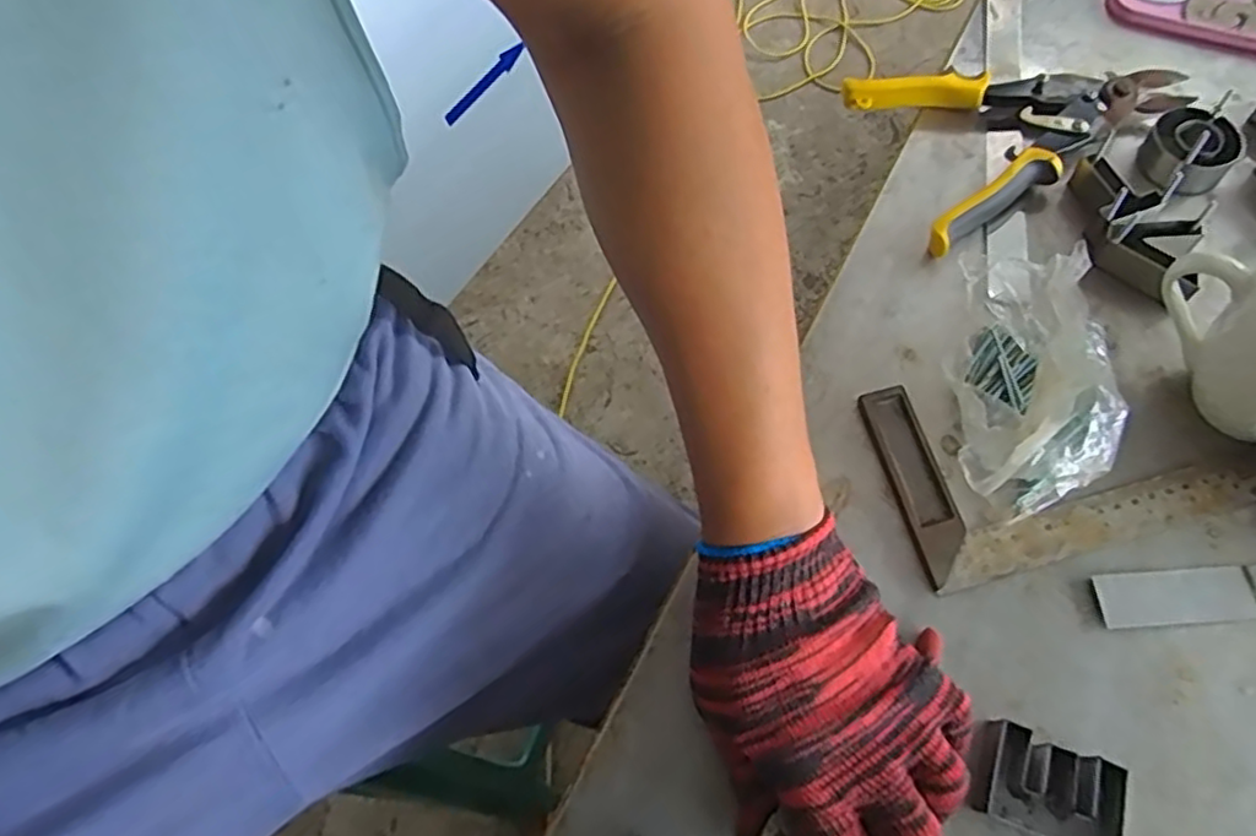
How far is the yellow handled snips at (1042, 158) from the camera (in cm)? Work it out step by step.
Edges: (928, 241), (1193, 95)
Actual size ≈ 21.8 cm
Size in pixels = √((1193 - 928)² + (241 - 95)²) = 303 px
Focal length ≈ 760 px
Distance from the camera = focal length · actual size / size in pixels = 760 · 21.8 / 303 = 54.7 cm
